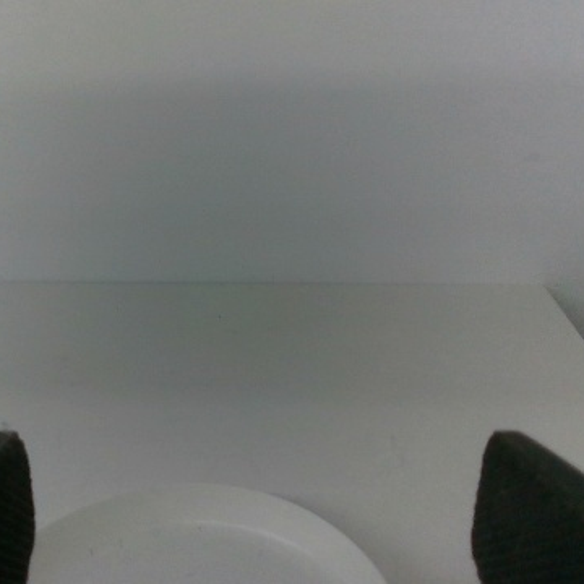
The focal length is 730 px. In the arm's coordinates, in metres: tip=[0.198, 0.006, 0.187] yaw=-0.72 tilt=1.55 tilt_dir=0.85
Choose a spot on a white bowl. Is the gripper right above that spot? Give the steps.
White bowl: pixel (201, 544)
Where the gripper would land: below the image
Error right in the image ≈ -0.019 m
Error up in the image ≈ 0.193 m
Image right, in the arm's axes = (cos(yaw), sin(yaw)) = (cos(-0.72), sin(-0.72)) = (0.752, -0.659)
Image up, in the arm's axes = (-sin(yaw), cos(yaw)) = (0.659, 0.752)
Move = error right · image right + error up · image up = -0.019 · (0.752, -0.659) + 0.193 · (0.659, 0.752) = (0.113, 0.158) m
Target = tip + move = (0.198, 0.006) + (0.113, 0.158) = (0.311, 0.164) m
Length of the move = √(0.113² + 0.158²) = 0.194 m
Lined up (within 0.02 m)? 0.194 ≥ 0.02, so no
